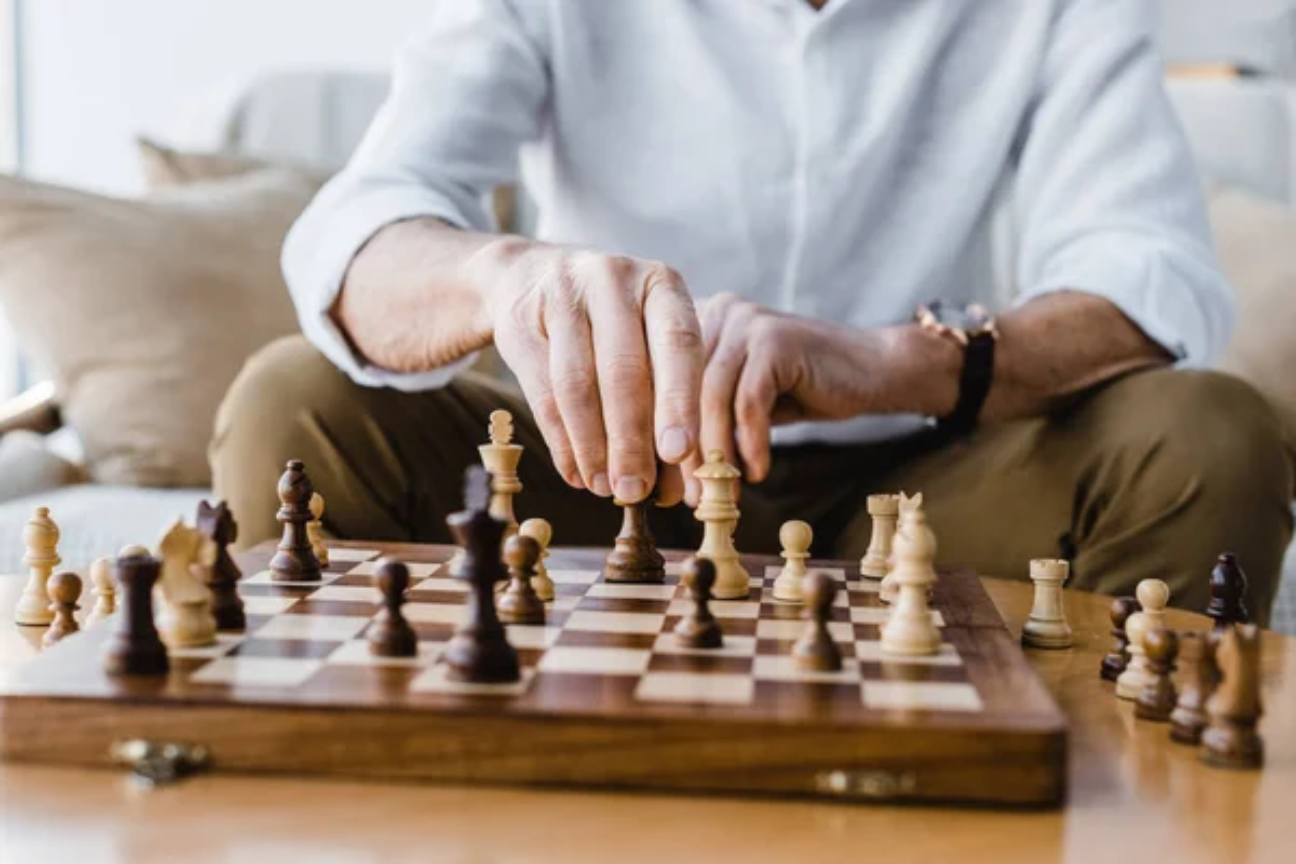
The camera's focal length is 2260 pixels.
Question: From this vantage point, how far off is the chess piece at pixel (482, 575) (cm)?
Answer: 76

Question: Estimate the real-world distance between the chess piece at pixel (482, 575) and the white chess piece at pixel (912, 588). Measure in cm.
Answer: 15

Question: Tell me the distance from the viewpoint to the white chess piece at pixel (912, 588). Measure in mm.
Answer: 787

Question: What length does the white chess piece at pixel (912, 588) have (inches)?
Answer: 2

